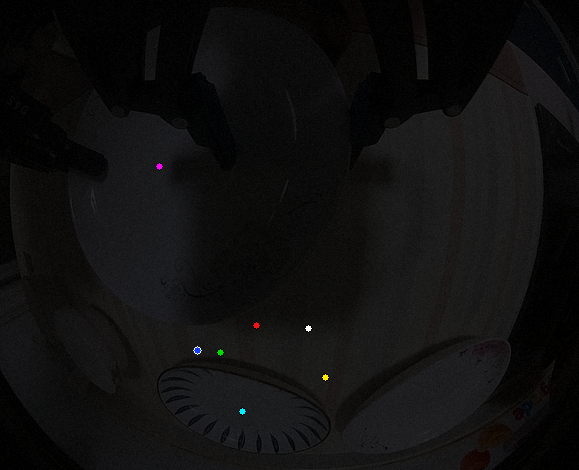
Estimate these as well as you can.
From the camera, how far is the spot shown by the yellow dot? Around 19.5 cm
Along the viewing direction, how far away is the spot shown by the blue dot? Around 20.9 cm
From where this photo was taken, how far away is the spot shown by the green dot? Around 20.4 cm
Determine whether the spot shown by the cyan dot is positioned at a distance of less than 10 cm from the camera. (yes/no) No
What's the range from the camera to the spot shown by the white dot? Around 18.7 cm
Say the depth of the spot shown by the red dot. Around 19.3 cm
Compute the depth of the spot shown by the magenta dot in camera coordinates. Around 17.4 cm
